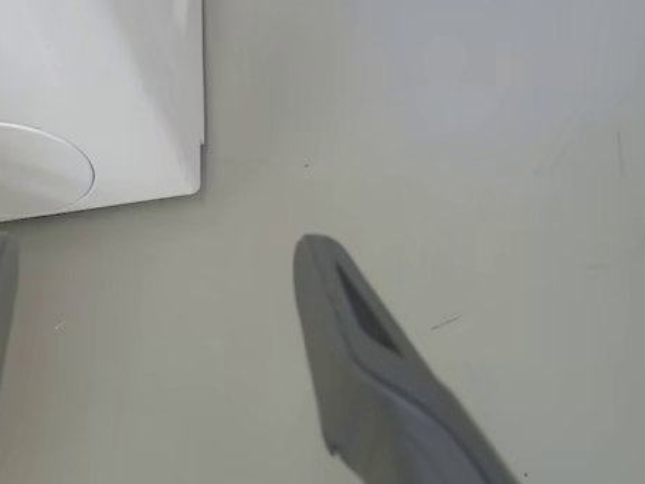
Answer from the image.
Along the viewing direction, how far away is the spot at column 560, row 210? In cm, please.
43.4 cm
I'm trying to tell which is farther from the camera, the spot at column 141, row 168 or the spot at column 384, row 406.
the spot at column 141, row 168
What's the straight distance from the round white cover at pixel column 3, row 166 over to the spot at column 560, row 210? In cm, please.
31.8 cm
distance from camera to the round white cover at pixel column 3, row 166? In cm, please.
37.8 cm
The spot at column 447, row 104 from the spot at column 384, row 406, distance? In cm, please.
41.0 cm
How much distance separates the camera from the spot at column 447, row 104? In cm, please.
46.7 cm
